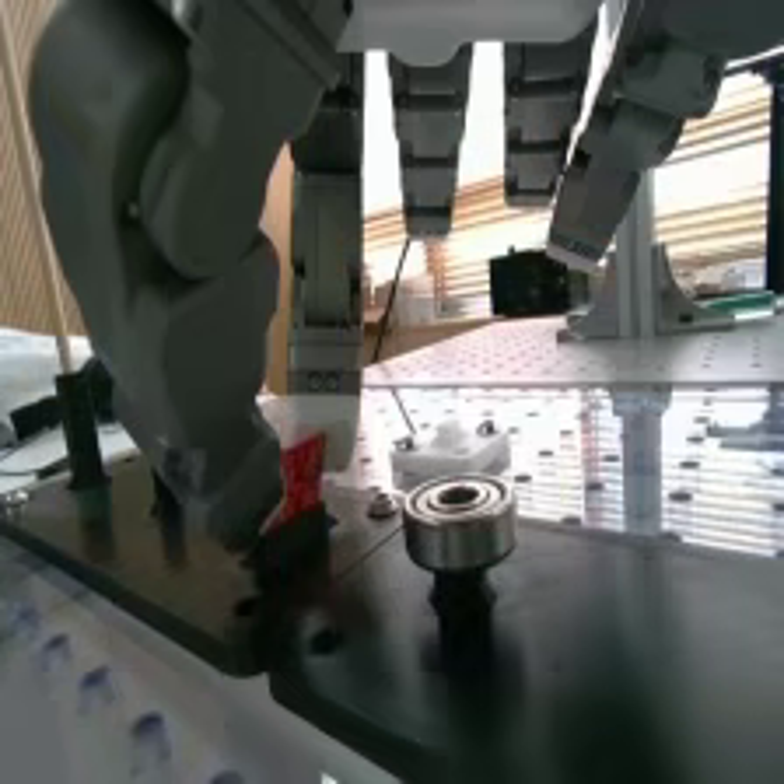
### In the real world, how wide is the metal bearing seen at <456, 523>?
~0.8 inches

